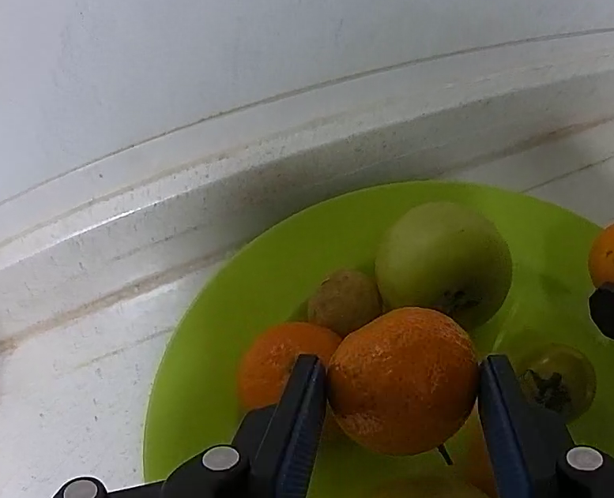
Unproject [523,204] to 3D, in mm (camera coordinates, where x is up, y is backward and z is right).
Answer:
(21, -204, 98)

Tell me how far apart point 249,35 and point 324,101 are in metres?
0.049

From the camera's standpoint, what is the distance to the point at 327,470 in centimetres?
15.8

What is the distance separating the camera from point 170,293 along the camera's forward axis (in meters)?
0.220

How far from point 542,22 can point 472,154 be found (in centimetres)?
8.3

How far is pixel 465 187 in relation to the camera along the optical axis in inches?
8.38

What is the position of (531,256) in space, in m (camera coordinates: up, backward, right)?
(-0.003, -0.194, 0.097)

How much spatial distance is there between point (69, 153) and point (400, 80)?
5.82 inches

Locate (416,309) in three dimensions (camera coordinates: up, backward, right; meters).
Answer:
(-0.015, -0.118, 0.027)

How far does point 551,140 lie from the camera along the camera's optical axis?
0.260 metres

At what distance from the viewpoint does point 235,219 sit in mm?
219

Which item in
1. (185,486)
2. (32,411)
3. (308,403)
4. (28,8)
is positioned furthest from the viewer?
(32,411)

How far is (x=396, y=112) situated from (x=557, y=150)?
11.5cm

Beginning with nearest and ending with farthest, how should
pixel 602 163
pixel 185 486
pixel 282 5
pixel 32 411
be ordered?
pixel 185 486 < pixel 282 5 < pixel 32 411 < pixel 602 163

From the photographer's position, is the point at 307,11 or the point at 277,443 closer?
the point at 277,443

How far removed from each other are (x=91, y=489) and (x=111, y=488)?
116 mm

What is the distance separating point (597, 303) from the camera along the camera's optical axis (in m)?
0.132

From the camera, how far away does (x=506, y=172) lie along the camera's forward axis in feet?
0.813

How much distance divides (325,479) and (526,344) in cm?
9.5

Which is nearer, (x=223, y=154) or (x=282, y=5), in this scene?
(x=282, y=5)

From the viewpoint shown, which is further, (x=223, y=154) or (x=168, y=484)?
(x=223, y=154)

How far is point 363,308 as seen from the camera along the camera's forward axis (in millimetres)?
172

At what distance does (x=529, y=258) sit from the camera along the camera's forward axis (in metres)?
0.194
